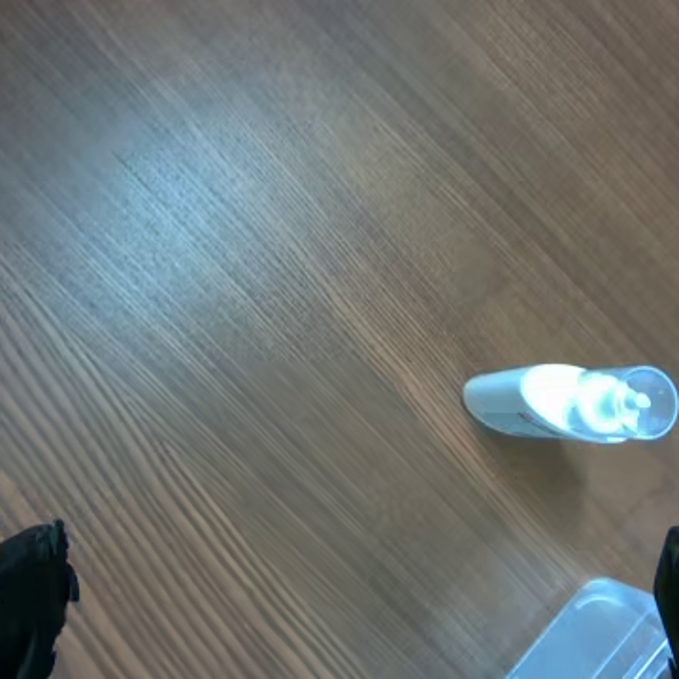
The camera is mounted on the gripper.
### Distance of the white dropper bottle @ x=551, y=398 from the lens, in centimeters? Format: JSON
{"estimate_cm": 28.2}

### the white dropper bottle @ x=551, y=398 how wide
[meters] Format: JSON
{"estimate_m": 0.033}

